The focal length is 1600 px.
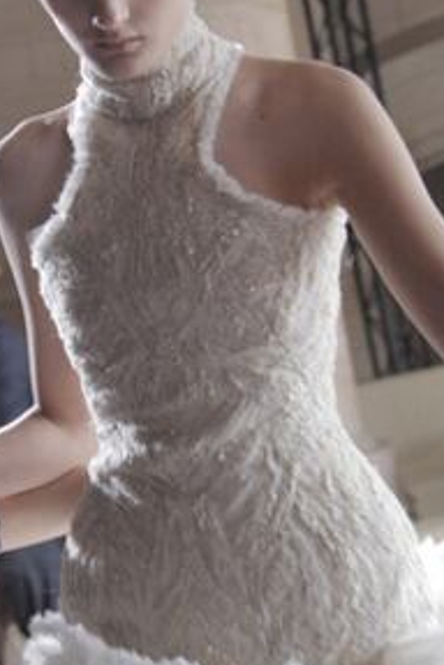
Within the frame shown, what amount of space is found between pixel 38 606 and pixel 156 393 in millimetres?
2977

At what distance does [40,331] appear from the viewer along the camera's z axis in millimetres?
2214

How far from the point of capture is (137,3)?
185 cm

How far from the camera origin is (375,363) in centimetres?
1168

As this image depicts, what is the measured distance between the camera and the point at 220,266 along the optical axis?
6.07 ft

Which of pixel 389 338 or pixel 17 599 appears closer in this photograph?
pixel 17 599

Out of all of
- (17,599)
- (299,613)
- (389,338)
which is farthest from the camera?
(389,338)

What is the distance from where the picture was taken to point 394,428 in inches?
413

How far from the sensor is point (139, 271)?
6.18ft

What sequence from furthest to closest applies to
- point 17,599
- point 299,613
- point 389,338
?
1. point 389,338
2. point 17,599
3. point 299,613

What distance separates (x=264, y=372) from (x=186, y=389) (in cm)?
9

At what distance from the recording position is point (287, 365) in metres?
1.87

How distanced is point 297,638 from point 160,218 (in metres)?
0.52

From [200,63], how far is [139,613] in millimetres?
660

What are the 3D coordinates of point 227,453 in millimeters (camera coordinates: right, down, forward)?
(7, 139, 1827)

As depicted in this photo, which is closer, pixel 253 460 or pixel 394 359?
pixel 253 460

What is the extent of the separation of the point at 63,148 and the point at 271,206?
36 cm

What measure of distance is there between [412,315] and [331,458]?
0.66ft

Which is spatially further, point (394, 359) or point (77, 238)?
point (394, 359)

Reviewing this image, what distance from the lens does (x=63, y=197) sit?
2.00 meters

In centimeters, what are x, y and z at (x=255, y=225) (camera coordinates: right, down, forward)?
(4, -12, 185)

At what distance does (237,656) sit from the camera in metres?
1.79

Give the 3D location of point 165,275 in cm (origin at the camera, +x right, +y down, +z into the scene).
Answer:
(-7, -7, 187)
